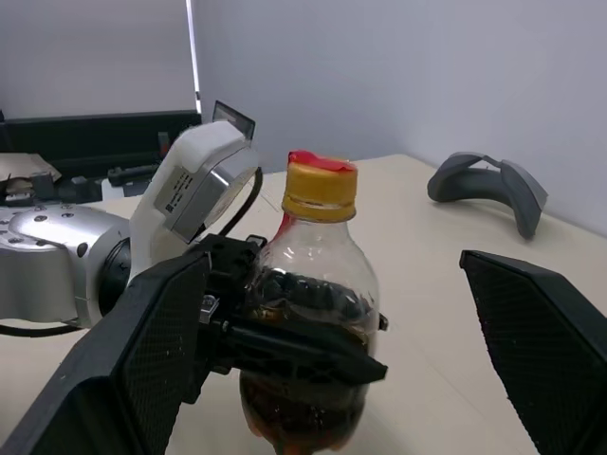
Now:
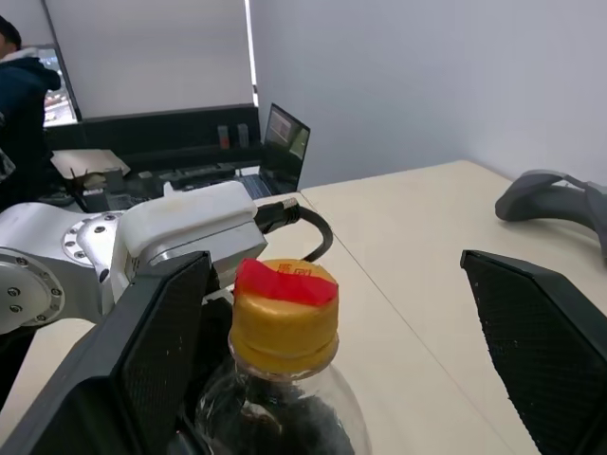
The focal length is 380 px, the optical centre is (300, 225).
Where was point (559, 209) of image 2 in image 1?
[481, 188]
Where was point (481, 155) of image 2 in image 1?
[413, 147]
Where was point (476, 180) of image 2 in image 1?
[409, 169]
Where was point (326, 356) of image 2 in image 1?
moved
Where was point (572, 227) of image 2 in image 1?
[494, 206]
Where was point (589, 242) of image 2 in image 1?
[508, 218]
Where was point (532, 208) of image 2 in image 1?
[458, 189]
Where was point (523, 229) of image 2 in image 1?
[451, 210]
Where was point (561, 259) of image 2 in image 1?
[485, 233]
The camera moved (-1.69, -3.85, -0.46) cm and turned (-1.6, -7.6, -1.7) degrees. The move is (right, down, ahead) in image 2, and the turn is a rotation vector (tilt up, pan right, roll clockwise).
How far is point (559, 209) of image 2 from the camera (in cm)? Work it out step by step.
Match in image 1: (481, 188)
Lens distortion: small
Corrected for the turn = (481, 188) rotated by (1.6, 7.6, 1.7) degrees = (549, 181)
Shift in y = 181 - 209 = -28 px
Pixels from centre = 181 - 225 = -44 px
Depth = (focal length × move down - pixels from centre × move ahead) / shift = (380 × (-3.85) - (-44) × (-0.46)) / (-28) = (-1463 - 20.24) / (-28) = -1483.24 / (-28) = 53.0 cm
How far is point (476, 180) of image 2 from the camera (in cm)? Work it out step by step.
Match in image 1: (409, 169)
Lens distortion: small
Corrected for the turn = (409, 169) rotated by (1.6, 7.6, 1.7) degrees = (469, 159)
Shift in y = 159 - 180 = -21 px
Pixels from centre = 159 - 225 = -66 px
Depth = (focal length × move down - pixels from centre × move ahead) / shift = (380 × (-3.85) - (-66) × (-0.46)) / (-21) = (-1463 - 30.36) / (-21) = -1493.36 / (-21) = 71.1 cm
